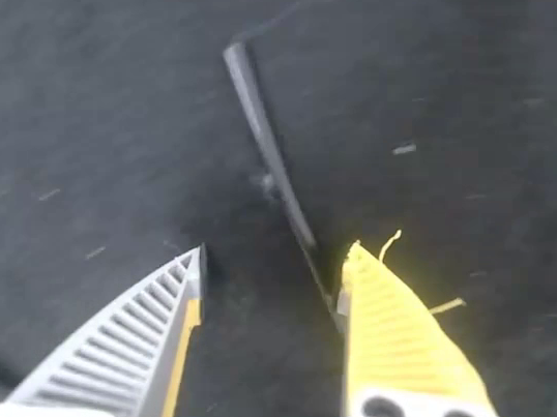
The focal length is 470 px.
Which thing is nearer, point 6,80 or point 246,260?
point 6,80

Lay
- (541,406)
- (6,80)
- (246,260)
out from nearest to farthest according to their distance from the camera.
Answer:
1. (6,80)
2. (246,260)
3. (541,406)

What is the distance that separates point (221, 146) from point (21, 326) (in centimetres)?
6.9

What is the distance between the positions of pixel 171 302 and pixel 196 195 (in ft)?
0.090

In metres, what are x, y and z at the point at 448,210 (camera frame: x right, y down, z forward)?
(0.045, 0.000, 0.130)

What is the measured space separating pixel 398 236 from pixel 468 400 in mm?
55

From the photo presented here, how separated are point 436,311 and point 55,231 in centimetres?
10.5

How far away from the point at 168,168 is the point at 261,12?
4.2 centimetres

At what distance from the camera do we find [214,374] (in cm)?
13.3

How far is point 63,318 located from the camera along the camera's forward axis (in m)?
0.120

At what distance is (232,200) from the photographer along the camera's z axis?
11.8 centimetres

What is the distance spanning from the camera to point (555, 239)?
0.138 m

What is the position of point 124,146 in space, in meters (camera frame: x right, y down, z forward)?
(-0.036, -0.015, 0.109)

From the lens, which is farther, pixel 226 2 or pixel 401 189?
pixel 401 189

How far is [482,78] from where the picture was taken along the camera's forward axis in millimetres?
121

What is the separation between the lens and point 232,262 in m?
0.123

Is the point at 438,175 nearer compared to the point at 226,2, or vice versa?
the point at 226,2

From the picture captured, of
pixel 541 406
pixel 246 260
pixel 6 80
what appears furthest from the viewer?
pixel 541 406

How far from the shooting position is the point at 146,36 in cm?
10.4

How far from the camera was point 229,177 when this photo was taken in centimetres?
11.6

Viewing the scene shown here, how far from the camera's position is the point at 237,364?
133 mm

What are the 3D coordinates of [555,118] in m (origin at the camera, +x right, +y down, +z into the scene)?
(0.072, -0.024, 0.127)

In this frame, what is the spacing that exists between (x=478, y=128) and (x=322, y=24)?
0.049 metres
